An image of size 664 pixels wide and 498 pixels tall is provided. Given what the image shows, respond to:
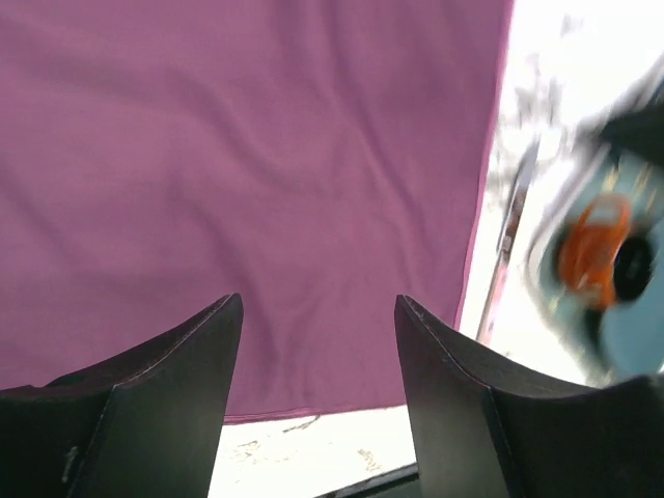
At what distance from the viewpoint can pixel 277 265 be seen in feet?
0.899

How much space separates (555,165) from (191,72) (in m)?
0.334

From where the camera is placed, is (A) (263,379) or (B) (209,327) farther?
(A) (263,379)

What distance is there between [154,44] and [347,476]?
34.0cm

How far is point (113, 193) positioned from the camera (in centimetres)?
22.2

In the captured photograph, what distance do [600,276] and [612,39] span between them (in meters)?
0.236

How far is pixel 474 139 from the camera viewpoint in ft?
1.096

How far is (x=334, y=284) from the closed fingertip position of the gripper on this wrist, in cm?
14.8

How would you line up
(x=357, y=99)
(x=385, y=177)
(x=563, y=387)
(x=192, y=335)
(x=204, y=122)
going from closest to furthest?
(x=563, y=387)
(x=192, y=335)
(x=204, y=122)
(x=357, y=99)
(x=385, y=177)

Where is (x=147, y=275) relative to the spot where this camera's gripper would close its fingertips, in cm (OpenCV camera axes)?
(-10.3, -0.6, 8.8)

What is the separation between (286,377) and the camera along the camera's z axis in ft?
0.962

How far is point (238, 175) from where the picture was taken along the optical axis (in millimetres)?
251

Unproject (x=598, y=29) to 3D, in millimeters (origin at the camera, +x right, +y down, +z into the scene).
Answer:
(249, -213, 381)

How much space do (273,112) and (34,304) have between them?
0.565ft

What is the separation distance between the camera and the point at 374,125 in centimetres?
28.8

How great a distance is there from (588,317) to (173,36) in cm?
46.2

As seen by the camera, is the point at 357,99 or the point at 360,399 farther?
the point at 360,399

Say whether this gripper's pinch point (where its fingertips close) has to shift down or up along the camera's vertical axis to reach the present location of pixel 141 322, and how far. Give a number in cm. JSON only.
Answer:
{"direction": "down", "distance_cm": 2.2}

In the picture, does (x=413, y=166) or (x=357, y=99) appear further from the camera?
(x=413, y=166)

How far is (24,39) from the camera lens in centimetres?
19.3

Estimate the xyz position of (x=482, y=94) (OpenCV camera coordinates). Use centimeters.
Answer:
(12.1, -13.0, 33.0)

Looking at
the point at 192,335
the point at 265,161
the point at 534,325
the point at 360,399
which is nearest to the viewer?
the point at 192,335

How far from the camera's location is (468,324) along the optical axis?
14.56 inches

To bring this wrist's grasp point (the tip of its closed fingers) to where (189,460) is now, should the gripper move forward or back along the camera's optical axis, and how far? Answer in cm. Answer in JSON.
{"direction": "back", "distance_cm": 5.3}

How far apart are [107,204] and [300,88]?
0.135 m

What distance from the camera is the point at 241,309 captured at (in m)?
0.152

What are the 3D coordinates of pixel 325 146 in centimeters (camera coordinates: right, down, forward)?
(-0.6, -7.2, 27.4)
